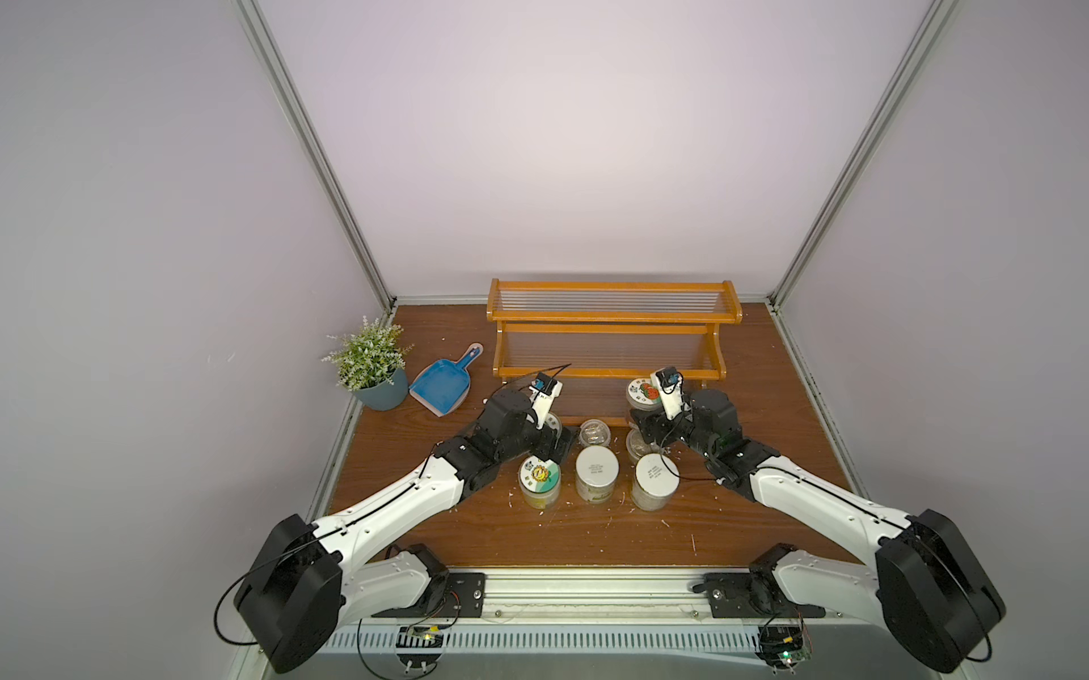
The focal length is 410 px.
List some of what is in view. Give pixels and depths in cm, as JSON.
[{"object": "small clear tub red contents", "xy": [592, 432], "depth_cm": 89.4}, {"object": "blue plastic dustpan", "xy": [442, 385], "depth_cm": 104.8}, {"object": "artificial green plant", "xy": [368, 356], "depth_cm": 89.0}, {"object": "teal plant pot", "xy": [388, 395], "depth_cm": 91.5}, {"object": "wooden three-tier shelf", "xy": [586, 333], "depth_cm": 97.4}]
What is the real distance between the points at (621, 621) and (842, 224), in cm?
100.9
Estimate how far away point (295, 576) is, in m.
0.46
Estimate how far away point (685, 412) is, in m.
0.76
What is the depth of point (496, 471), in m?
0.62
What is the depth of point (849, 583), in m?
0.52
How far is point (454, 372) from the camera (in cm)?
106.3
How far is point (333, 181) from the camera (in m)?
0.96
